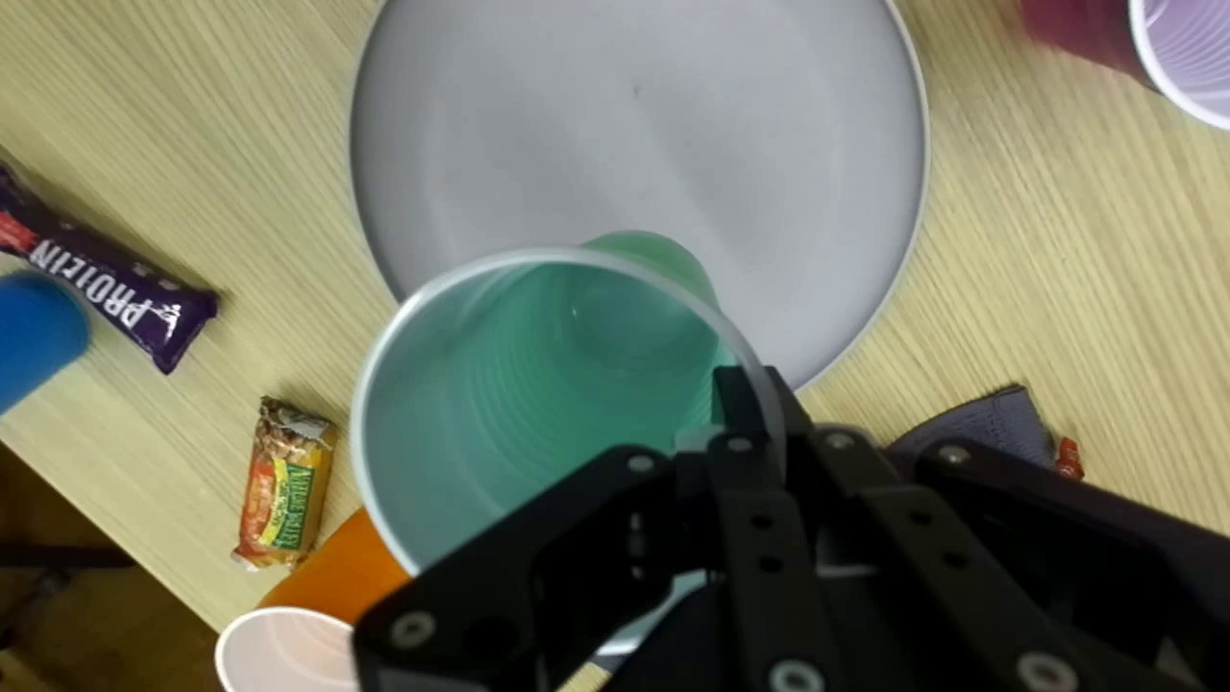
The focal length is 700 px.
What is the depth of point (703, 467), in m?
0.13
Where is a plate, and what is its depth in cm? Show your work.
Location: (702, 121)
Opposite edges: (354, 194), (923, 194)
Span in pixels = 923 − 354 = 569 px
Real span ≈ 27.1 cm
Depth = focal length × real span / span in pixels = 700 × 27.1 / 569 = 33.3 cm
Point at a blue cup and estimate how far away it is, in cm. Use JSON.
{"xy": [44, 325], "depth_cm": 38.0}
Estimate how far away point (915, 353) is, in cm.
35.2
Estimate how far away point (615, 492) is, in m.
0.11
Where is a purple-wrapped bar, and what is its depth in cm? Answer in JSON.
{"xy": [156, 308], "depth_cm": 36.6}
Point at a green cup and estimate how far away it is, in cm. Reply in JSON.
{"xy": [544, 358], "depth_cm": 22.9}
